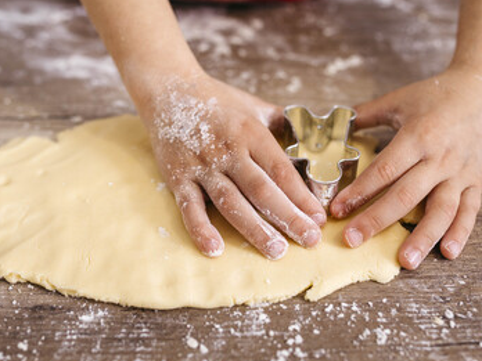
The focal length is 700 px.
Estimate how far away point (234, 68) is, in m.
0.591
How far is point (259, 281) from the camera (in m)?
0.384
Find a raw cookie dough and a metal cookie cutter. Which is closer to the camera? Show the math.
Raw cookie dough: pixel (136, 231), depth: about 41.0 cm
Metal cookie cutter: pixel (322, 148), depth: about 46.5 cm
Depths: 41.0 < 46.5
Closer: raw cookie dough
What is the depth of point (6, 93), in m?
0.555
